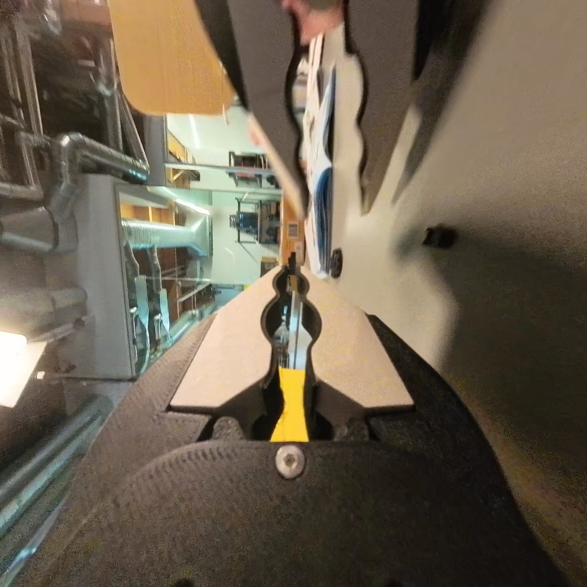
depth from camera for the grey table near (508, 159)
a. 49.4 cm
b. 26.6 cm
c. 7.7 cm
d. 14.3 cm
c
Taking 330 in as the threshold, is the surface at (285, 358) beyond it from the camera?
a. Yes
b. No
b
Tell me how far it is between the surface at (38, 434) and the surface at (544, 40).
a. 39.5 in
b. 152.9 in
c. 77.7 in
b
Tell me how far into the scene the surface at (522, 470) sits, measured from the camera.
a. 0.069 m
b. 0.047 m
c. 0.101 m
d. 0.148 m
a
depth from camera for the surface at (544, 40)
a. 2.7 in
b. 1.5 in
a
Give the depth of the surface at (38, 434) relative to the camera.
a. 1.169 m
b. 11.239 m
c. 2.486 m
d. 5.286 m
c
